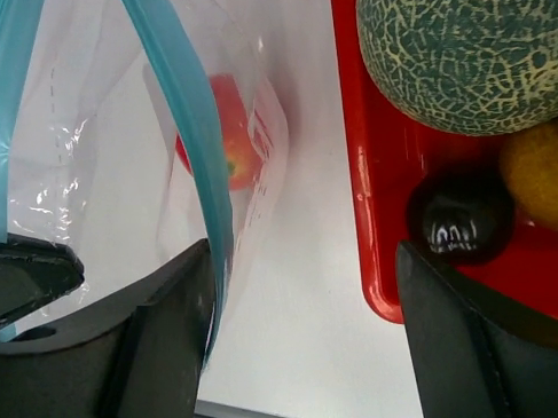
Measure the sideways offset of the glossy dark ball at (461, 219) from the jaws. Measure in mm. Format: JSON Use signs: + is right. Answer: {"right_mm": 85}
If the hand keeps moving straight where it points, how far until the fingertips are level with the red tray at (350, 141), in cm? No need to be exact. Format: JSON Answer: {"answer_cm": 10}
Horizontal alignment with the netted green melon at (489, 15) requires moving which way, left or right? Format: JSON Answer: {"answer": "right"}
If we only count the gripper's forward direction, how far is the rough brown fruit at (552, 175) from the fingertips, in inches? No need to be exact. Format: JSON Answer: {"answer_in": 3}
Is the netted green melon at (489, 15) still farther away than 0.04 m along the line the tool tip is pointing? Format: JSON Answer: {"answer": true}
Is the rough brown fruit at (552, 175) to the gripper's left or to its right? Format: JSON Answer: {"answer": "right"}
